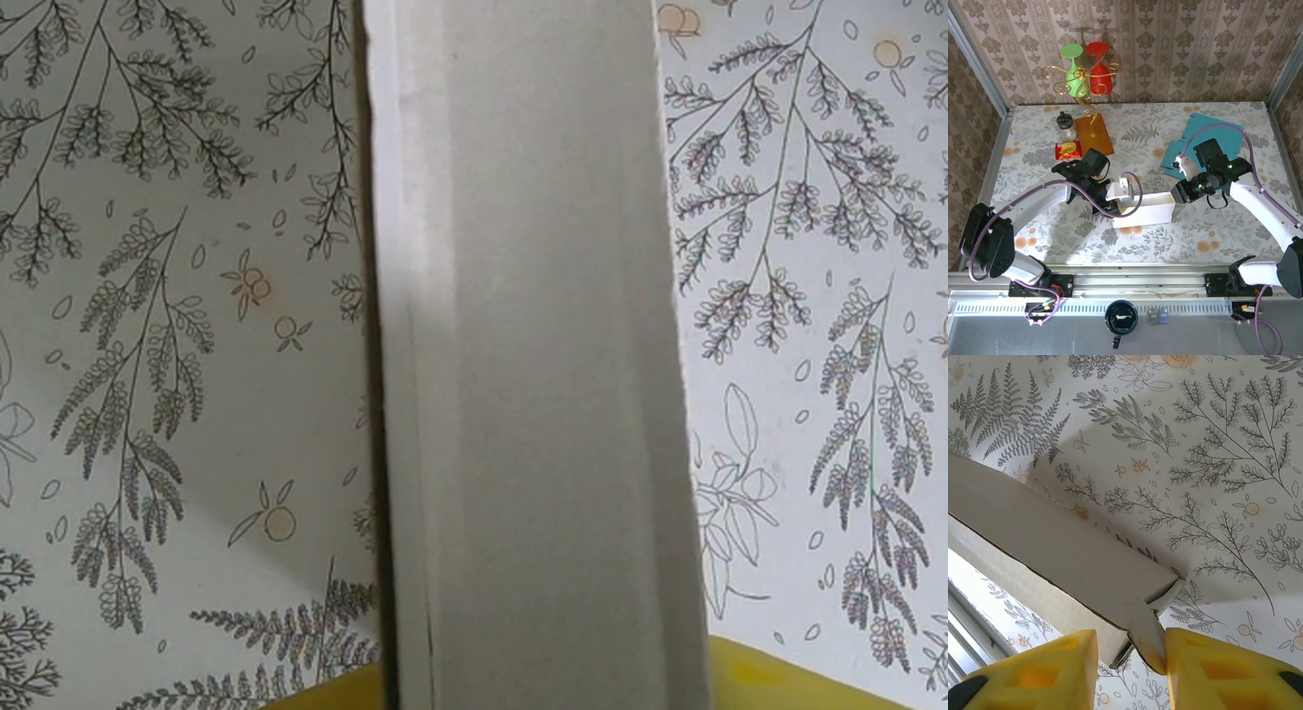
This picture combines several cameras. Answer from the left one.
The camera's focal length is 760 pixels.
Prompt: Before grasping the box @ (x=520, y=403), what lateral and vertical alignment move is needed?
Options: 0.5 cm to the left, 4.3 cm up | 0.5 cm to the left, 4.3 cm down
Response: 0.5 cm to the left, 4.3 cm up

